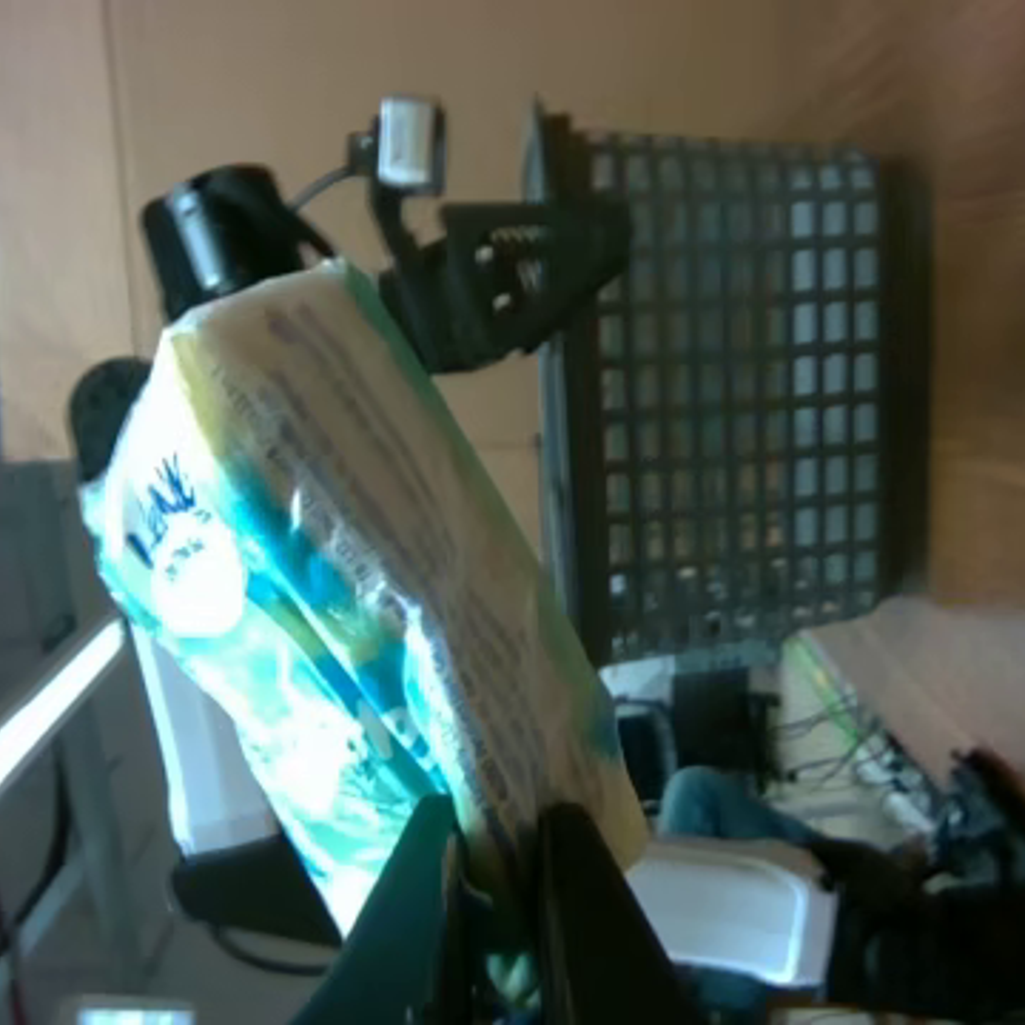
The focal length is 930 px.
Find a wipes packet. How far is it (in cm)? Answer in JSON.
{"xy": [314, 556], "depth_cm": 8.8}
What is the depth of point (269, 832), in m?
0.432
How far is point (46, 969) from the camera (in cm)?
297.5
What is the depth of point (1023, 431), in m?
0.549
